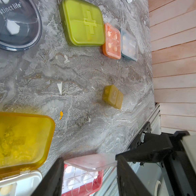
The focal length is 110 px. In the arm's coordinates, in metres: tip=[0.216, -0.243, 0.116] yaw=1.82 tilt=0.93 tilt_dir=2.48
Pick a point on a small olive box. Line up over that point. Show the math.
Small olive box: at (112, 96)
Going straight down, the gripper lands at: (43, 138)
Gap right in the picture: about 0.155 m
Gap up in the picture: about 0.058 m
Picture right, in the arm's axes = (cos(yaw), sin(yaw)) = (cos(1.82), sin(1.82)) = (-0.247, 0.969)
Picture up, in the arm's axes = (-sin(yaw), cos(yaw)) = (-0.969, -0.247)
Move = gap right * picture right + gap up * picture up = 0.155 * (-0.247, 0.969) + 0.058 * (-0.969, -0.247) = (-0.094, 0.136) m
Goal = tip + move = (0.216, -0.243) + (-0.094, 0.136) = (0.122, -0.107) m
Length of the move = sqrt((-0.094)^2 + 0.136^2) = 0.165 m
Lined up already (within 0.02 m)? 0.165 >= 0.02, so no
